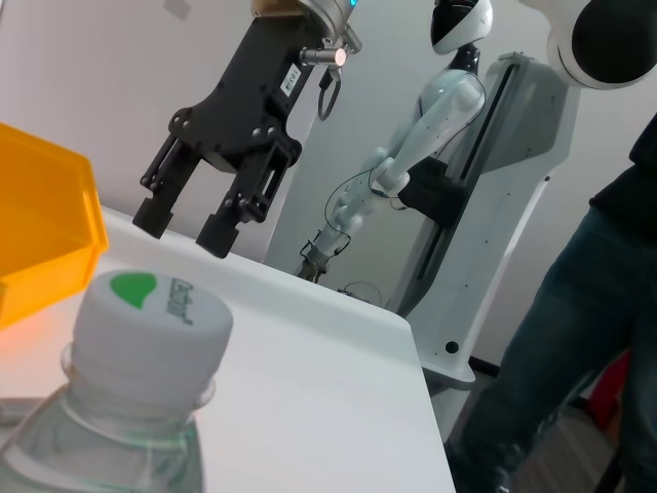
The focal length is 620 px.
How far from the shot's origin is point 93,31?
78.9cm

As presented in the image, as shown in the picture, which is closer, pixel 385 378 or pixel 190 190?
pixel 385 378

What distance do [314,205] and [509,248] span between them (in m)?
0.920

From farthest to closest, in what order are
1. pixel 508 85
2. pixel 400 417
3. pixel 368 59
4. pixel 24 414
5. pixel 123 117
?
1. pixel 368 59
2. pixel 508 85
3. pixel 123 117
4. pixel 400 417
5. pixel 24 414

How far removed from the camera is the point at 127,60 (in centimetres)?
79.7

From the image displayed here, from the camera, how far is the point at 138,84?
804mm

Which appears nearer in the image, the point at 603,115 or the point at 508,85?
the point at 508,85

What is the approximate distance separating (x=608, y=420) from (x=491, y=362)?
1.945ft

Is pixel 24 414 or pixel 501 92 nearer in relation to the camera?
pixel 24 414

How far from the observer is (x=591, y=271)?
124.0cm

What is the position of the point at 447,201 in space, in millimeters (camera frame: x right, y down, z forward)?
(414, -157, 2069)

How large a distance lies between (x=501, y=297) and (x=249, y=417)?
2619mm

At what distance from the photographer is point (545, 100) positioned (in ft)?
6.282

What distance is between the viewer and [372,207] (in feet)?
6.493

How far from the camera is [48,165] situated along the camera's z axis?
482 millimetres

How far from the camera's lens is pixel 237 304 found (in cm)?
63.6

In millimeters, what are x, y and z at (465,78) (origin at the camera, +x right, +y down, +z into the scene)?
(434, -516, 1900)

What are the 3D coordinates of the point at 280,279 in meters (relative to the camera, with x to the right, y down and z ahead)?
(-0.050, 0.037, 0.761)

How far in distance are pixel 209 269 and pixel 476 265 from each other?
59.16 inches

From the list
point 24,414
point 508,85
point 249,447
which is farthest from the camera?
point 508,85

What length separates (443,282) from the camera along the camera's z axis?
2.098 metres

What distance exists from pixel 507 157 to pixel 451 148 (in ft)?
0.699

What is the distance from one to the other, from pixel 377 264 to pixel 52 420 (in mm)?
2483
